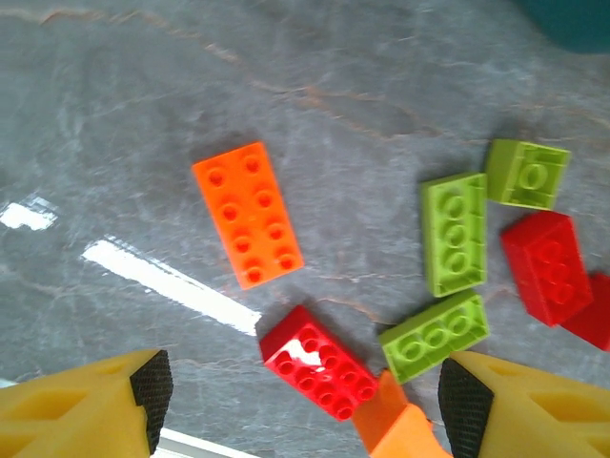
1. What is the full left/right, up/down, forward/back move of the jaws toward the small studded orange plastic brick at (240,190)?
Left by 1.1 inches, then up by 0.6 inches, then forward by 3.4 inches.
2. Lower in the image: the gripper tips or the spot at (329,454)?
The spot at (329,454).
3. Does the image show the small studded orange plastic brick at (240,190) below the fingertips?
No.
